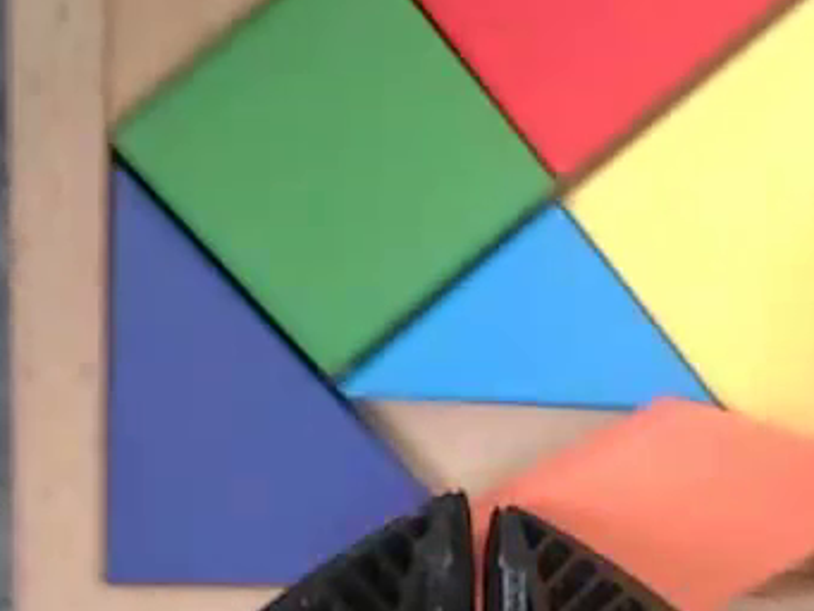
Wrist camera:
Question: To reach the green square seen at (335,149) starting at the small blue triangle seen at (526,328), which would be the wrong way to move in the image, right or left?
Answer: Right

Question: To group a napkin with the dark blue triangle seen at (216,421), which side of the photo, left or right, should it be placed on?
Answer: Left

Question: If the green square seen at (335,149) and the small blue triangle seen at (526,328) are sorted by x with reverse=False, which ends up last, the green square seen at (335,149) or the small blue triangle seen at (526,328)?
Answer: The small blue triangle

